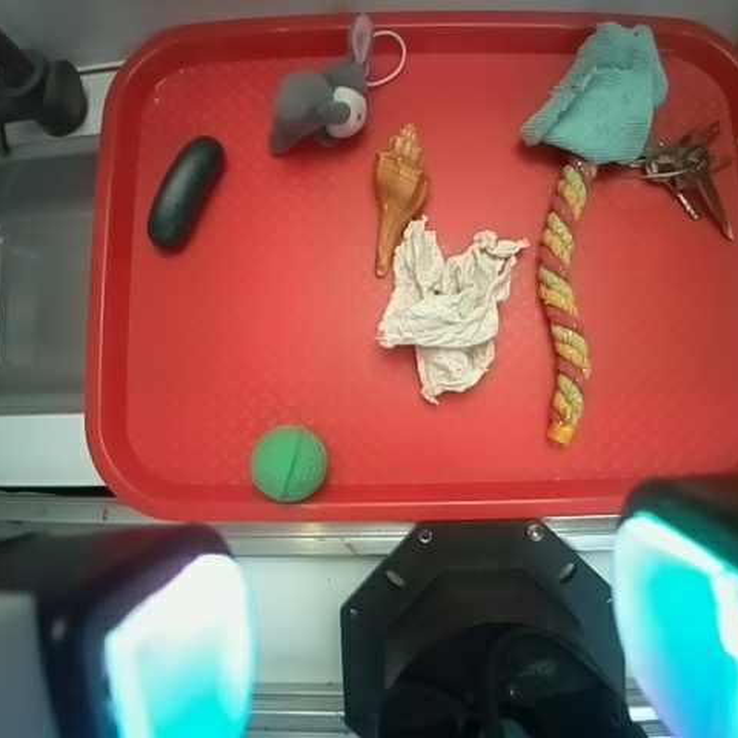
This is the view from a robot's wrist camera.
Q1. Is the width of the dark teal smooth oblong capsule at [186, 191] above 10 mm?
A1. yep

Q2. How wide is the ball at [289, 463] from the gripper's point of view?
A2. 42 mm

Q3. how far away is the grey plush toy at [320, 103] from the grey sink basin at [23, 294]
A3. 234 mm

